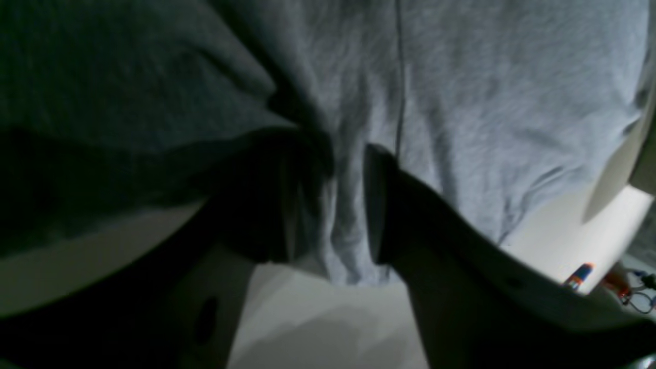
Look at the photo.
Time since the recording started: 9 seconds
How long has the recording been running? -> 9 seconds
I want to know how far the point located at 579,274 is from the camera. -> 19.1in.
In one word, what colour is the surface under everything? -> White
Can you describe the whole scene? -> A crumpled grey cloth fills much of the view, with a darker, shadowed part on the left and a pale surface beneath it. Two dark gripper fingers reach in from the bottom edge. At the right there is a small orange and blue object, with some colourful things partly in view at the edge.
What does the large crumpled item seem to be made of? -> It seems to be made of soft woven fabric.
